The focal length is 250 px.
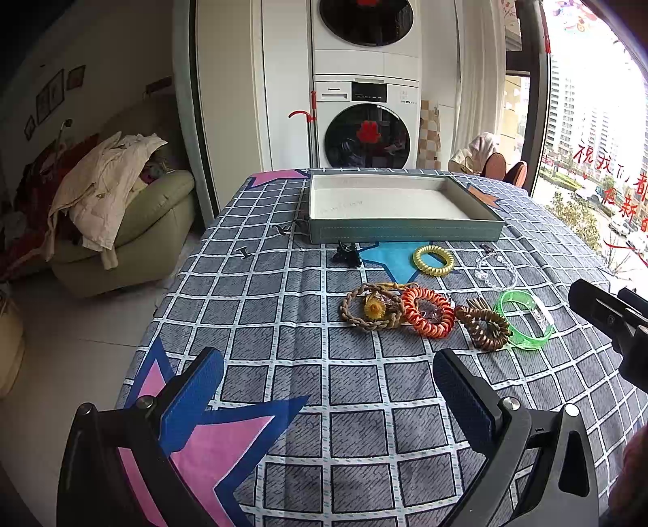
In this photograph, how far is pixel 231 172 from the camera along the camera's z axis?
105.0 centimetres

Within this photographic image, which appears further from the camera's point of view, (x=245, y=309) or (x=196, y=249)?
(x=196, y=249)

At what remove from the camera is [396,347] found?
0.640ft

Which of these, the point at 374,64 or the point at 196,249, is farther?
the point at 374,64

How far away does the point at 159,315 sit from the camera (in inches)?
8.85

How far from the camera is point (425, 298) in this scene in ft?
0.727

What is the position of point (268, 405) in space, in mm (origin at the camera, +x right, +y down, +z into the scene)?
(-42, 92, 160)

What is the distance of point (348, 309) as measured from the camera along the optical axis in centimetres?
23.2

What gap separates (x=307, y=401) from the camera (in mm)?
162

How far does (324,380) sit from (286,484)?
83 mm

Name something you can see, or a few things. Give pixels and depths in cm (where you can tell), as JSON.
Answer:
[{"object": "grey grid-patterned cloth", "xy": [283, 307], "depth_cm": 23.4}, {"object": "sofa", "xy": [134, 226], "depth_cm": 77.2}, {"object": "orange coil tie", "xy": [427, 312]}, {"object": "braided cord bracelet", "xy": [371, 310]}]

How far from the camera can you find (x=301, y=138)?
124.5 cm

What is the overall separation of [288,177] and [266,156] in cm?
77.4

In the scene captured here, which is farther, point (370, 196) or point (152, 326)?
point (370, 196)

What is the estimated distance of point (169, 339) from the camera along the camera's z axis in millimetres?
204

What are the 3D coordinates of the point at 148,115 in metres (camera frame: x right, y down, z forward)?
(-0.989, -0.898, 0.898)

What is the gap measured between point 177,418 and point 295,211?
368 mm

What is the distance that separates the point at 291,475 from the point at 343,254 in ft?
0.733
